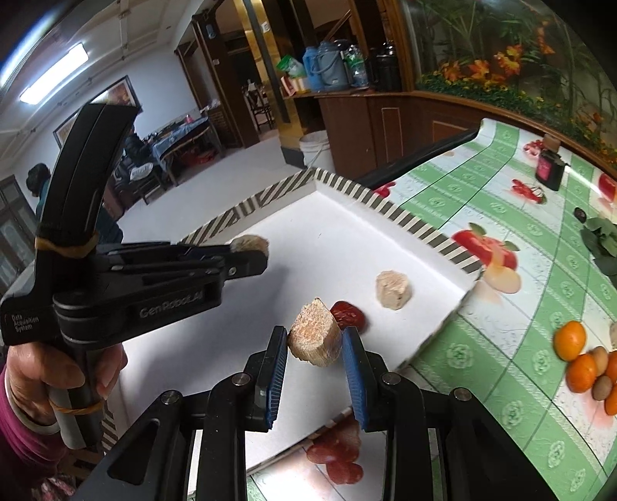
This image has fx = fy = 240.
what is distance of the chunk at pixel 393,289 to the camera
around 16.8 cm

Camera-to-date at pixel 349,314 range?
around 16.4 cm

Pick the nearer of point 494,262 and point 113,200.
point 494,262

